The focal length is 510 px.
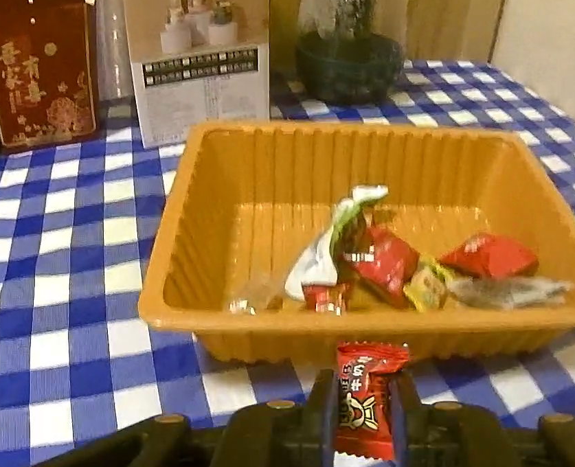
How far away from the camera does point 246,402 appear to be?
0.927ft

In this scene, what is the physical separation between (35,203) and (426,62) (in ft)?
1.815

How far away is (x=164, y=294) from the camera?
25.8 cm

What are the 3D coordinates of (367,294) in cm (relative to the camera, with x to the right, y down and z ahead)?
(5.2, 3.9, 32.9)

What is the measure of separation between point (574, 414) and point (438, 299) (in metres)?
0.117

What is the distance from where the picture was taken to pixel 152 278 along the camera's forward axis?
0.871 ft

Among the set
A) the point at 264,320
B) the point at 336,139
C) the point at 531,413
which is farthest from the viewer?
the point at 336,139

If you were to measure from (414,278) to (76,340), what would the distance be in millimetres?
228

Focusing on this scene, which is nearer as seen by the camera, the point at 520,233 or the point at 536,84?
the point at 520,233

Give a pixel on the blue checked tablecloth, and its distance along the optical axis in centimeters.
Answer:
(3, 269), 35.6 centimeters

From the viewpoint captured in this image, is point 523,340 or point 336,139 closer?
point 523,340

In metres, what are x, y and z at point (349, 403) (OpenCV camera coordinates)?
(0.017, 0.050, 0.144)

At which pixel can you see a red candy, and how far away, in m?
[365,403], 0.144 m

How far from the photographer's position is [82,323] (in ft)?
1.059

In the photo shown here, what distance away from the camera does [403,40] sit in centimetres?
54.2

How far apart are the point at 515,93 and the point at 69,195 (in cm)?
57.0

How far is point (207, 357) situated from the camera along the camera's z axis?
1.007ft

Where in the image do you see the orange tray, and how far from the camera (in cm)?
[216, 207], 38.0 cm

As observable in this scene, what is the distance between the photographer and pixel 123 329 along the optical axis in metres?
0.322

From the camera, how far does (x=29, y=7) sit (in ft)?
1.311
